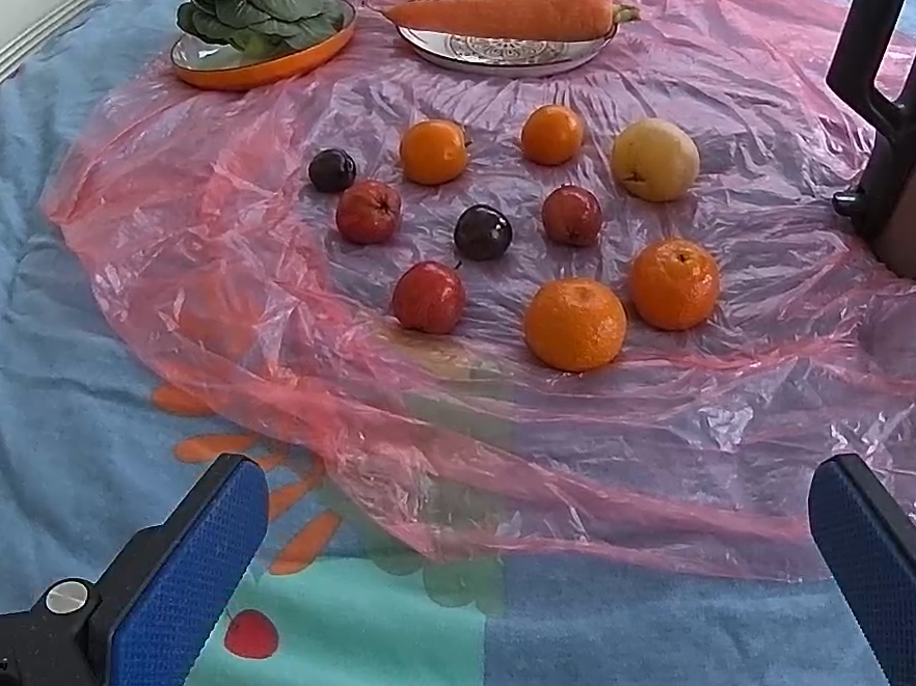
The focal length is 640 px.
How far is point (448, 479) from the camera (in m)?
0.237
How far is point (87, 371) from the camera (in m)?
0.256
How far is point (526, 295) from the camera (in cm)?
31.7
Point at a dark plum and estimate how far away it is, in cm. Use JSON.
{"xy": [482, 231], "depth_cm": 32.6}
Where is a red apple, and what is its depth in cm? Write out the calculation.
Location: (428, 297)
Endpoints: (395, 288), (464, 307)
Span in pixels = √((464 − 395)² + (307 − 288)²) = 72 px
Real span ≈ 3.3 cm
Distance = focal length × real span / span in pixels = 640 × 3.3 / 72 = 29.3 cm
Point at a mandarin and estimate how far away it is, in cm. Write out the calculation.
Location: (575, 325)
Endpoints: (522, 325), (627, 325)
Span in pixels = 627 − 522 = 105 px
Real span ≈ 4.7 cm
Distance = focal length × real span / span in pixels = 640 × 4.7 / 105 = 28.6 cm
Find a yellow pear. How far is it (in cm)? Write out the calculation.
Location: (656, 159)
Endpoints: (620, 133), (689, 189)
Span in pixels = √((689 − 620)² + (189 − 133)²) = 89 px
Real span ≈ 5.2 cm
Distance = focal length × real span / span in pixels = 640 × 5.2 / 89 = 37.4 cm
